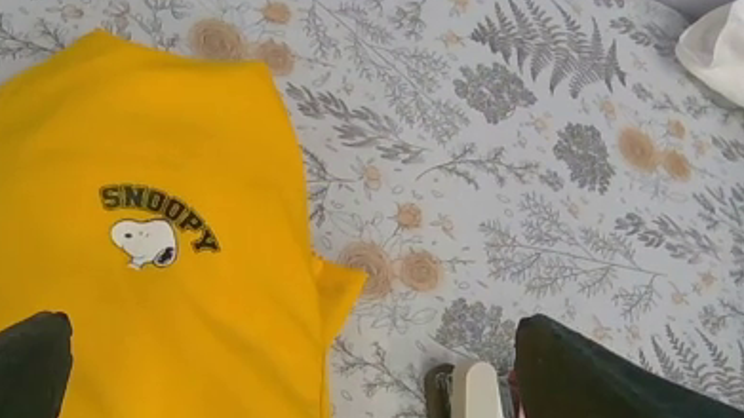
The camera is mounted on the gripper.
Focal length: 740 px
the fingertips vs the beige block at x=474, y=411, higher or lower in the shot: higher
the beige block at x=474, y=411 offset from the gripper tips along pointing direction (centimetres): 11.2
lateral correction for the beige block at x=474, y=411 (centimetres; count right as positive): 10.1
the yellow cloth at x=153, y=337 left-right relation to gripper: left
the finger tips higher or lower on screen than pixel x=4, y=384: higher
